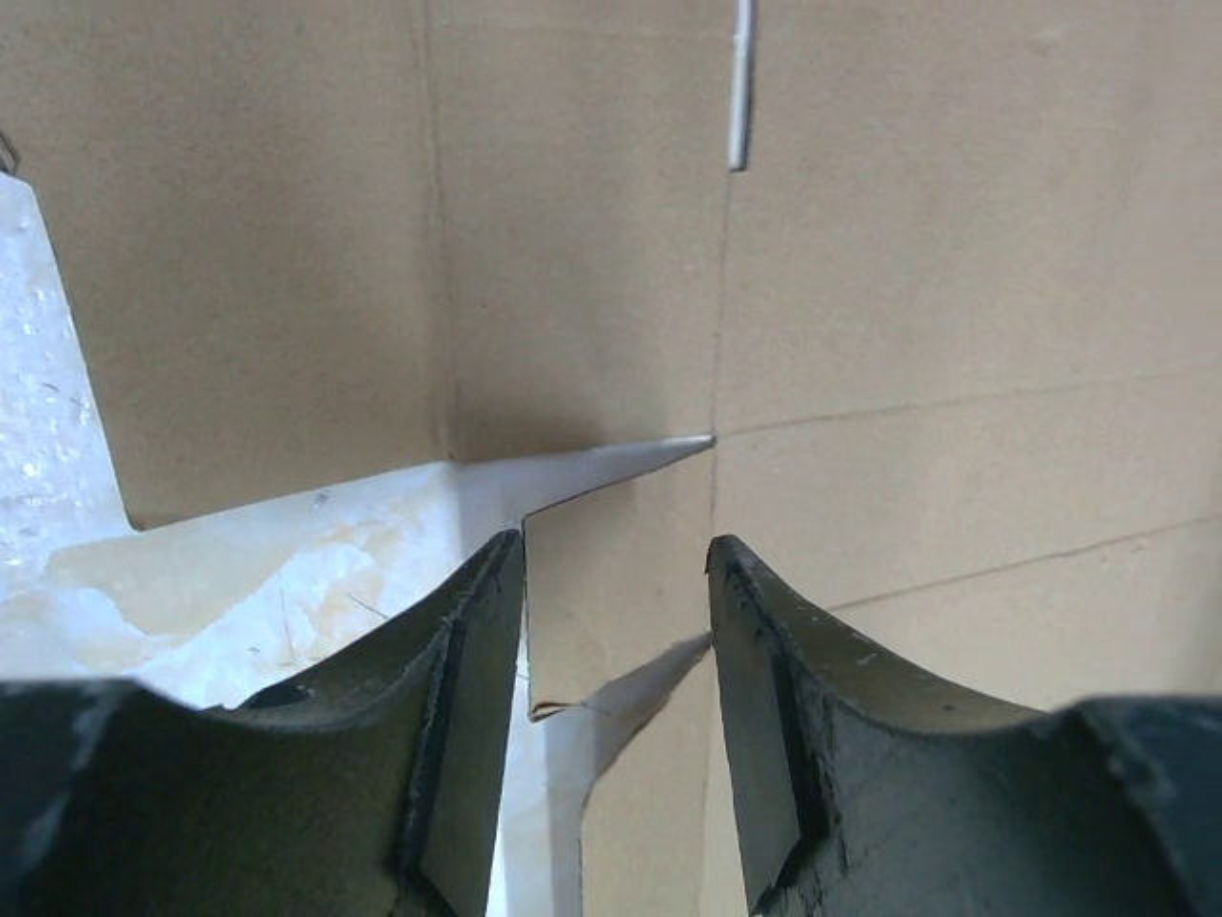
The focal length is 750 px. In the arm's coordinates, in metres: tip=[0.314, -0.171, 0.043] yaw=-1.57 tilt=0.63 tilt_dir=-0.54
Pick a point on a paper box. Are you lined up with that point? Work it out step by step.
Paper box: pixel (919, 287)
Spot straight below the gripper: (581, 500)
Offset right in the image ≈ 0.091 m
Offset up in the image ≈ 0.045 m
Image right, in the arm's axes = (cos(yaw), sin(yaw)) = (cos(-1.57), sin(-1.57)) = (0.001, -1.000)
Image up, in the arm's axes = (-sin(yaw), cos(yaw)) = (1.000, 0.001)
Move = offset right × image right + offset up × image up = 0.091 × (0.001, -1.000) + 0.045 × (1.000, 0.001) = (0.045, -0.091) m
Goal = tip + move = (0.314, -0.171) + (0.045, -0.091) = (0.359, -0.262) m
Distance to move = √(0.045² + (-0.091)²) = 0.102 m
Lined up (within 0.02 m)? 0.102 ≥ 0.02, so no
